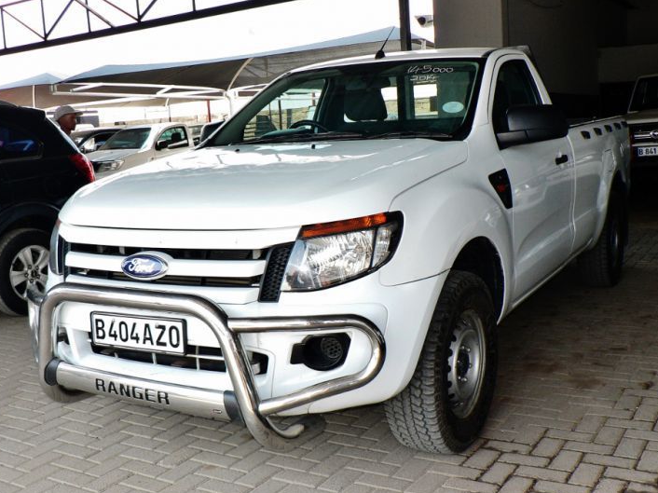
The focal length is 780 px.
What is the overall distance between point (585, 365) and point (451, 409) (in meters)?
1.49

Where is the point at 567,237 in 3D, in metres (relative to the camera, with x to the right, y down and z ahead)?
(1.42, -0.06, 4.68)

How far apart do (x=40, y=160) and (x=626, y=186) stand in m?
4.66

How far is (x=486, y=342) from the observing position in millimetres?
3382

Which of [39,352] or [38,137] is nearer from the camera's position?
[39,352]

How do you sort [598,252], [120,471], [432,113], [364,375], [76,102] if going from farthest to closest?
[76,102], [598,252], [432,113], [120,471], [364,375]

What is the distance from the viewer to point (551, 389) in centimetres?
403

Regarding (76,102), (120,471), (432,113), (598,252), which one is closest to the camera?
(120,471)

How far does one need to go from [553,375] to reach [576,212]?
1.14 meters

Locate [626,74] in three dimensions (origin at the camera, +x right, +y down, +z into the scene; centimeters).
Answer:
(700, -406, 1854)

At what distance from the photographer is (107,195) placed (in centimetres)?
325

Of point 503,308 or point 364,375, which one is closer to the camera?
point 364,375

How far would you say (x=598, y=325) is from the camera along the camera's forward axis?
5.12 meters

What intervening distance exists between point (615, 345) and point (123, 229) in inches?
121

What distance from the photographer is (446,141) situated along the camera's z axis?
355 centimetres

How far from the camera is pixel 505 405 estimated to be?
383 cm

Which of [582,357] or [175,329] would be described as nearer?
[175,329]

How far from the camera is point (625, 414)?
3653 mm

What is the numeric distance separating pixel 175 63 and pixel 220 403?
1815cm

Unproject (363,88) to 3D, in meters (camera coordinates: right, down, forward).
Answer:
(0.19, -0.86, 4.26)

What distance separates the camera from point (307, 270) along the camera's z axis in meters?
2.76

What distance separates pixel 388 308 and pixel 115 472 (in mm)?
1452

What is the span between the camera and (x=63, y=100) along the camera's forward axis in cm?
2289
